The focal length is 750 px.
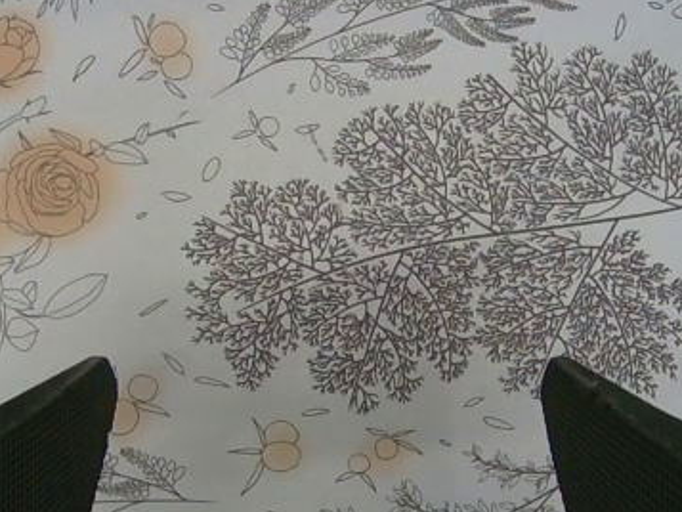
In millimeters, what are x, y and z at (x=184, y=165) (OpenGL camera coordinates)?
(-44, 25, -210)

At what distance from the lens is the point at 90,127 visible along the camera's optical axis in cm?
20.8

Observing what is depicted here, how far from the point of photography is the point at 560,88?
21.2 centimetres

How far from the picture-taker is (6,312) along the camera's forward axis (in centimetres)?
21.0

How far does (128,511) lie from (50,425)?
11.0 centimetres

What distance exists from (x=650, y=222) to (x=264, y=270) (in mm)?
110

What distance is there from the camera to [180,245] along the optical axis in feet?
0.690

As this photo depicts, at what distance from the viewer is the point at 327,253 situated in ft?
0.694

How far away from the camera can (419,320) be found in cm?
21.3

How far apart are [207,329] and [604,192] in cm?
11.9

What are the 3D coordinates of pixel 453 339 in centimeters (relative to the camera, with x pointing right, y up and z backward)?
(3.2, -2.4, -21.4)

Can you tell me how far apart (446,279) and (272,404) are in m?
0.061

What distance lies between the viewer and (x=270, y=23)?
209mm

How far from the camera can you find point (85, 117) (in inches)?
8.20

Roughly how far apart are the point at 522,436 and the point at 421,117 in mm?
96

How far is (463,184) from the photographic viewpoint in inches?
8.35

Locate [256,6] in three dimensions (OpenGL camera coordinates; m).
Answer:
(-0.023, 0.069, -0.209)

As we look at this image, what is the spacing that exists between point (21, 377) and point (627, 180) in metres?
0.181
